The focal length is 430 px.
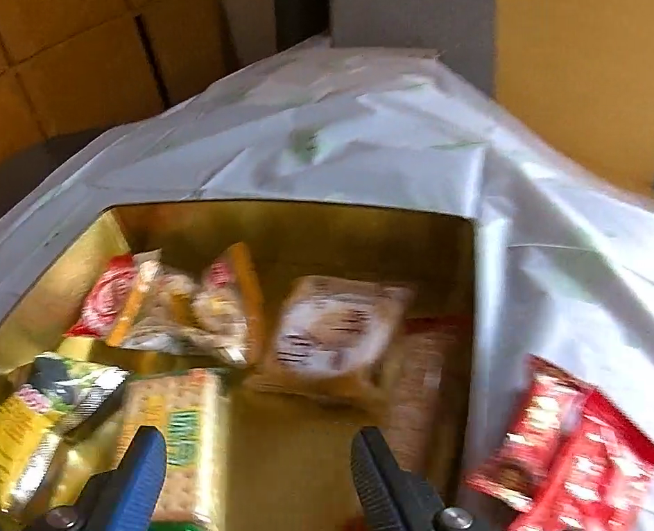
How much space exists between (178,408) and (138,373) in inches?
2.30

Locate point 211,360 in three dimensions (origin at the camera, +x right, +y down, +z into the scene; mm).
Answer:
(-71, 58, 251)

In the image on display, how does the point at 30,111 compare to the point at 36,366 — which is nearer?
the point at 36,366

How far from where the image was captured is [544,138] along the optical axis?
0.78 meters

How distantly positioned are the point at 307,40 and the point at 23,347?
3.000ft

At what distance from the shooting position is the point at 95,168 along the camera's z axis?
49.8cm

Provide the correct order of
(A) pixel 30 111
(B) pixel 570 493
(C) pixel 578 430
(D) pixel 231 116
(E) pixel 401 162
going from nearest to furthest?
1. (B) pixel 570 493
2. (C) pixel 578 430
3. (E) pixel 401 162
4. (D) pixel 231 116
5. (A) pixel 30 111

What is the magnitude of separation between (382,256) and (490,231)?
0.326 feet

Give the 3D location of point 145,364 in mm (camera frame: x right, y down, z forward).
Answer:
(-118, 64, 254)

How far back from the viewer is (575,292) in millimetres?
256

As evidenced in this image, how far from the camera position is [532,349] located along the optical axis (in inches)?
8.96

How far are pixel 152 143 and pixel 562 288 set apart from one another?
503mm

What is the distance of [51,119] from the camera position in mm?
810

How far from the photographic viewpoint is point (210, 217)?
0.966 ft

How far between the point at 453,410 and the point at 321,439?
0.227ft

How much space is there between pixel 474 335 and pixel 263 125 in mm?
374

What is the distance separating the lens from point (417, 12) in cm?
78.2

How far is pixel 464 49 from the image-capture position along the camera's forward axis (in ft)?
2.54

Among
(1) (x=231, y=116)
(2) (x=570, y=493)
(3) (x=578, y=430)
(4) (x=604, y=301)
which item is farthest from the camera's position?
(1) (x=231, y=116)

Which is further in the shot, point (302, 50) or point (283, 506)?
point (302, 50)

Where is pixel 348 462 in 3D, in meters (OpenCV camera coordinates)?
(0.013, 0.094, 0.192)

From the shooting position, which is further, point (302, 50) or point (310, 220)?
point (302, 50)

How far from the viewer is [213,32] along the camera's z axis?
4.037 feet
